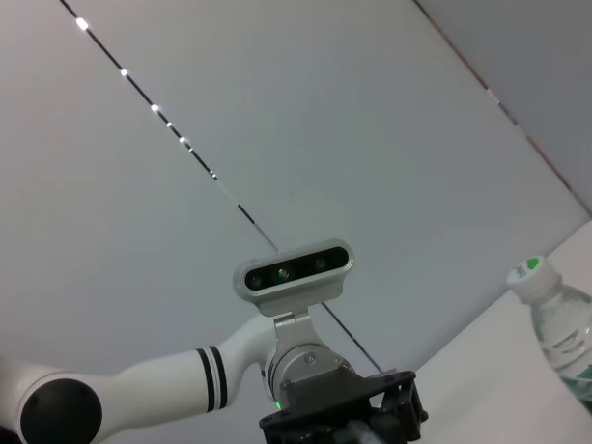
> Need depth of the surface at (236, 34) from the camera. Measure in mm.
The camera is separated from the surface at (236, 34) by 836 millimetres.
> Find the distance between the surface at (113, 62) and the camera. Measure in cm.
Measured from the camera, the surface at (113, 62) is 81.0 centimetres away.
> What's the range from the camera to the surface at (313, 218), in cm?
The depth of the surface at (313, 218) is 86.0 centimetres.
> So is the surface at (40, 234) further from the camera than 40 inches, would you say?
no
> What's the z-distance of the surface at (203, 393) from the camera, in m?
The depth of the surface at (203, 393) is 0.493 metres.
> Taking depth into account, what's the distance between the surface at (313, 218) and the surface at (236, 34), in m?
As the crow flies, the surface at (313, 218) to the surface at (236, 34) is 0.286 metres.
